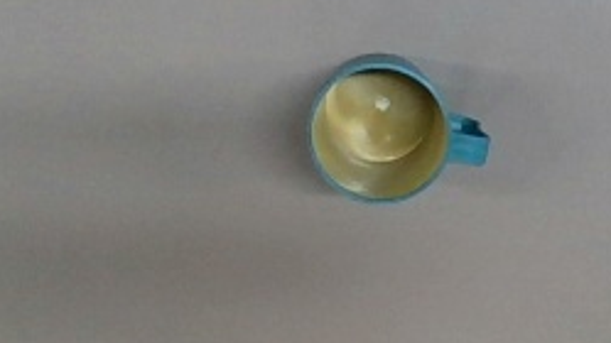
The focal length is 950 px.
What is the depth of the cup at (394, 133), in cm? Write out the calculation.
True span ≈ 9.1 cm
Edges: (340, 191), (436, 89)
Span in the image = √((436 - 340)² + (191 - 89)²) = 140 px
Distance = focal length × true span / span in the image = 950 × 9.1 / 140 = 61.8 cm
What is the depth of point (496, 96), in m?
0.631
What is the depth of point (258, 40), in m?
0.624
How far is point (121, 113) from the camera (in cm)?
63.3
